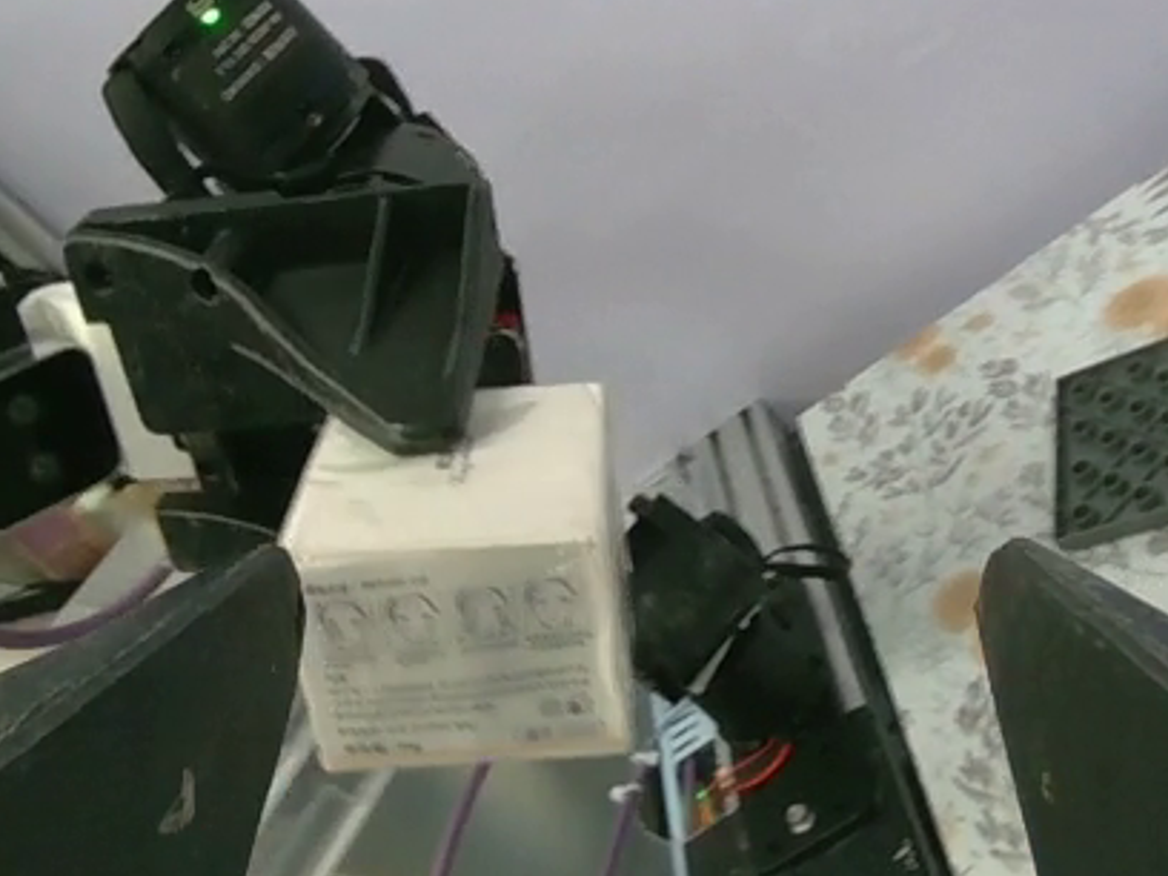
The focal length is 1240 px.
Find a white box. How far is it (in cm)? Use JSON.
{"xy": [453, 548], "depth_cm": 20.2}
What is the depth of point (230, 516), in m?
0.312
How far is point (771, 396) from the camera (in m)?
0.942
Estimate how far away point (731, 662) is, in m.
0.632
